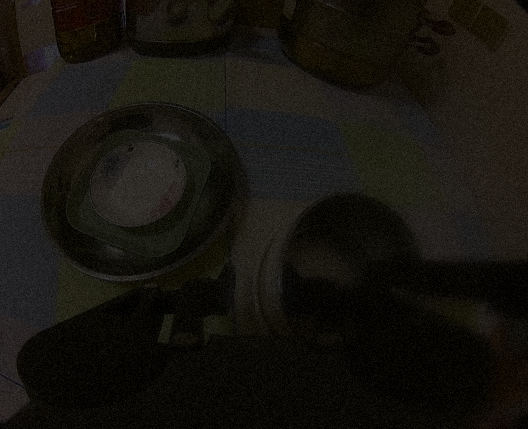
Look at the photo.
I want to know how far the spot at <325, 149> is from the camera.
0.317 meters
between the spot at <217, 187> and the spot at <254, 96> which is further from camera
the spot at <254, 96>
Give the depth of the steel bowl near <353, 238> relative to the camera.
0.187 meters
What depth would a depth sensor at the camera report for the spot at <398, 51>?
0.331 meters
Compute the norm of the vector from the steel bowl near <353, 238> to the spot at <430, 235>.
0.192 meters
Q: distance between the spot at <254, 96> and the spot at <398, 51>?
0.292 meters
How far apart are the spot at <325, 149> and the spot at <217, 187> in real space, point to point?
0.163 meters
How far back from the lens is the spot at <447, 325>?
0.053 meters
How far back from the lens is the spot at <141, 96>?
0.311 meters
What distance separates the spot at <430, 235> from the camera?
0.283 meters
